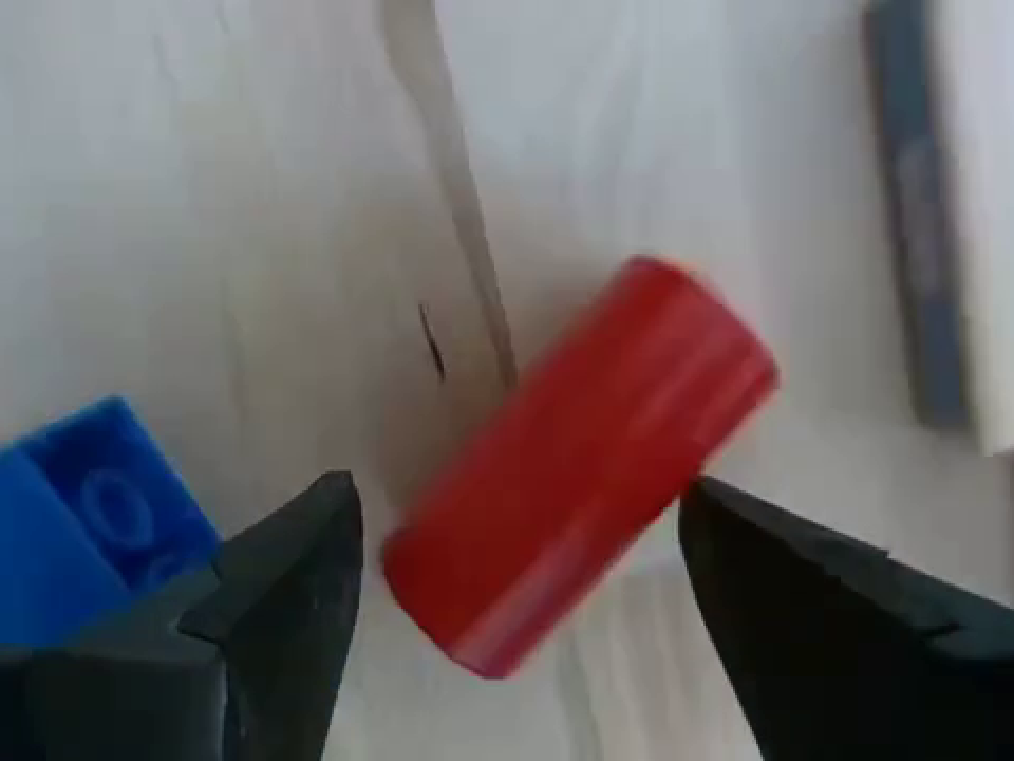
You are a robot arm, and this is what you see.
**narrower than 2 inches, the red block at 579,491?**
Yes.

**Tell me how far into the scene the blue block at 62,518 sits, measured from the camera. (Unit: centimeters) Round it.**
9 centimeters.

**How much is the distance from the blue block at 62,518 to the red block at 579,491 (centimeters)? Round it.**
7 centimeters.

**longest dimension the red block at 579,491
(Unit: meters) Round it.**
0.06 meters.

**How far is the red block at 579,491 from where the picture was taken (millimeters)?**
95 millimeters.

